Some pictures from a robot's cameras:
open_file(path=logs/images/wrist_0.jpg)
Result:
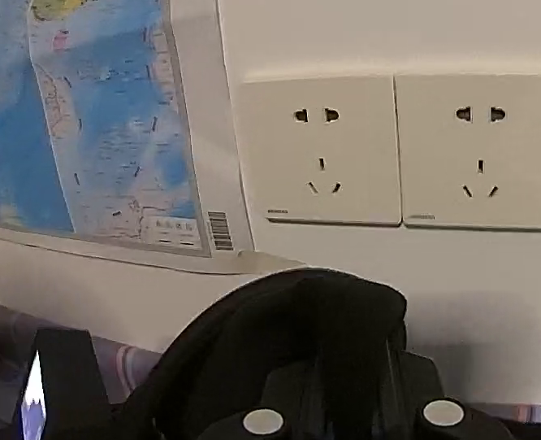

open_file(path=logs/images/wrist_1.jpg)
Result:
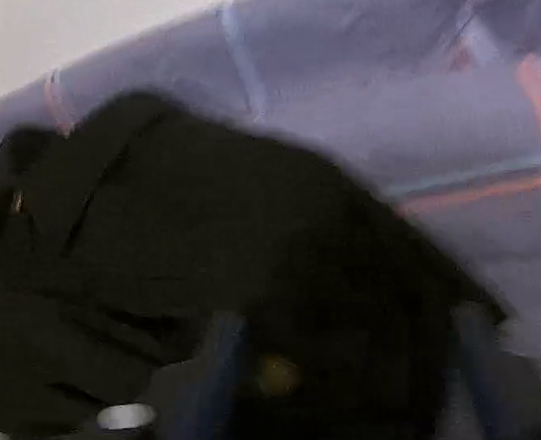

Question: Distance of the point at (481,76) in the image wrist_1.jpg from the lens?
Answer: 223 mm

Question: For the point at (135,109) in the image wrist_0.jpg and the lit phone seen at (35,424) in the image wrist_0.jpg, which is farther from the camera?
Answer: The point at (135,109) in the image wrist_0.jpg

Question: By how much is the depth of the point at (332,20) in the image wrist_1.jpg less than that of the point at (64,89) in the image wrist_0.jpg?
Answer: 82 mm

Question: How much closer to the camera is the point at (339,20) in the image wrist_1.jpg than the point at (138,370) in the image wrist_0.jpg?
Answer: 178 mm

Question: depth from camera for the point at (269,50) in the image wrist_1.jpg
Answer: 264 mm

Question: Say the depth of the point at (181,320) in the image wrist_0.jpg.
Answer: 376 mm

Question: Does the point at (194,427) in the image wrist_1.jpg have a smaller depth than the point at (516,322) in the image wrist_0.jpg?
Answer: Yes

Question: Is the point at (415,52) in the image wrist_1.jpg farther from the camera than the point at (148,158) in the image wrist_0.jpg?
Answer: No

